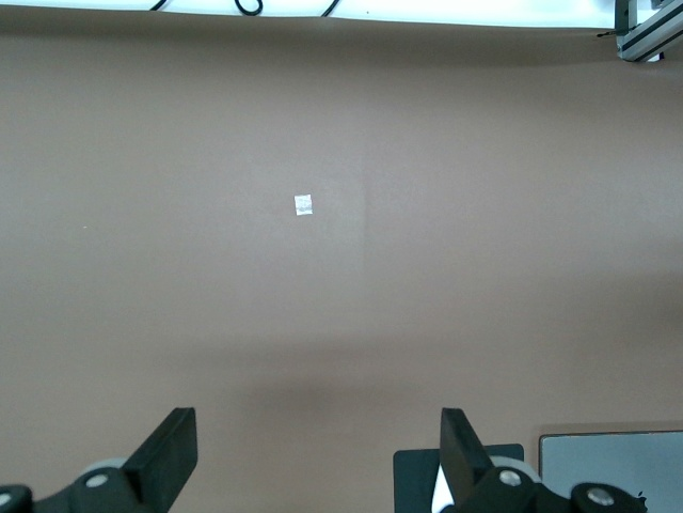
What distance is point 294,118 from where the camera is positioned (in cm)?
62.0

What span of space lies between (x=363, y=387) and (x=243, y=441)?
0.655 feet

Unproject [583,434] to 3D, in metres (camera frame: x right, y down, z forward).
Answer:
(0.379, 0.275, 0.651)

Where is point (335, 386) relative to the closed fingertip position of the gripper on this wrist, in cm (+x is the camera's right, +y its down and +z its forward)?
(-0.4, 12.9, 46.7)

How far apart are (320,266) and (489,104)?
0.36 metres

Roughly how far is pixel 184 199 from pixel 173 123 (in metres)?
0.11

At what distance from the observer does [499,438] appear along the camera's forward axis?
64.6 cm

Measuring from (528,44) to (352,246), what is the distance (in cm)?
41.6

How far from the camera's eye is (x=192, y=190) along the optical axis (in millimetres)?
615

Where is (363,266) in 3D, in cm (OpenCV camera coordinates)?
(2.8, 0.8, 63.0)

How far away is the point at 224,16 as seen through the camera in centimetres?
61.2

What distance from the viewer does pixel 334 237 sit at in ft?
2.06

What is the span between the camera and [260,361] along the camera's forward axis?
625 millimetres

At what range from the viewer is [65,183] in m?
0.60

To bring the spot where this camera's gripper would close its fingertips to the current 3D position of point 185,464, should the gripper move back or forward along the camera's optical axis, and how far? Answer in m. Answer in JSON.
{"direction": "back", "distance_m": 0.023}

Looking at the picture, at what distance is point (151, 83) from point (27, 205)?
0.26 m

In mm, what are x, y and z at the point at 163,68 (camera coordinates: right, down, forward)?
(-269, -285, 609)

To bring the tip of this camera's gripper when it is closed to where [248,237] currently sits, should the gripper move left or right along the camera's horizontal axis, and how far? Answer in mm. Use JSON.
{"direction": "left", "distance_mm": 135}

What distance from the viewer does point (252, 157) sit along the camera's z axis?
0.62m

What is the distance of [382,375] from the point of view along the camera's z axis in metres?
0.64

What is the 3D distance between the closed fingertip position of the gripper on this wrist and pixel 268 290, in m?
0.47

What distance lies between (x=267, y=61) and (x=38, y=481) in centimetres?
71.2
